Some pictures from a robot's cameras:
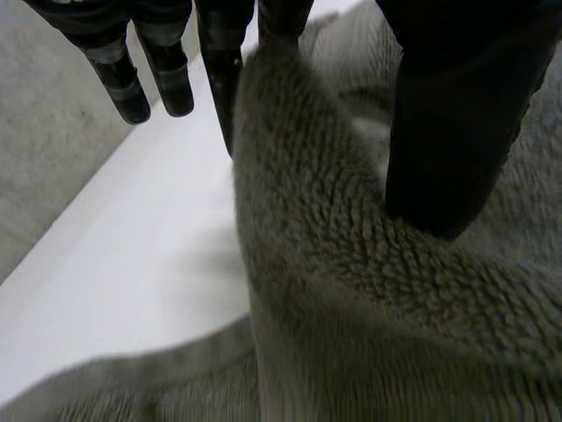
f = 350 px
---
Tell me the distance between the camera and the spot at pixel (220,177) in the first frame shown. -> I'd estimate 38.3 centimeters.
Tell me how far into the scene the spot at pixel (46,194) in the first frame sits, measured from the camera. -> Around 54.0 centimeters.
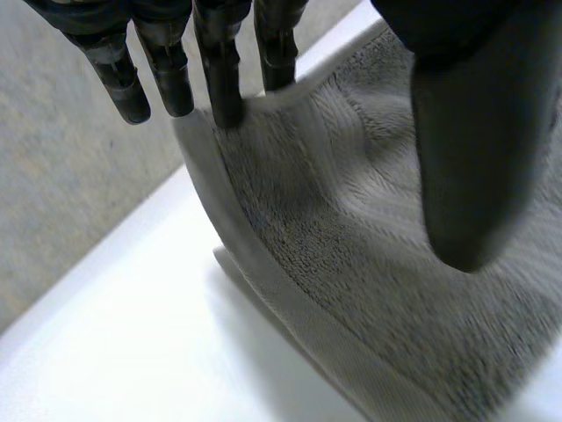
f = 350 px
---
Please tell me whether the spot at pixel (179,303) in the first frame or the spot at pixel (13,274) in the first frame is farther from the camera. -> The spot at pixel (13,274) in the first frame.
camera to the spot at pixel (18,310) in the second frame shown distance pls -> It's 52.1 centimeters away.
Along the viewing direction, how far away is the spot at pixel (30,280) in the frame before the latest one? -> Somewhere near 45.2 centimeters.
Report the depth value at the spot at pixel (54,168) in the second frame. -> 50.9 centimeters or so.
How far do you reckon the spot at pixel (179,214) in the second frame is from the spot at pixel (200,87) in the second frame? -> Just about 25.2 centimeters.
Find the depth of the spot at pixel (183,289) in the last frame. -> That's 34.4 centimeters.
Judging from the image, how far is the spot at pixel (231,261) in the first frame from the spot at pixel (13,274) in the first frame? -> My estimate is 40.0 centimeters.
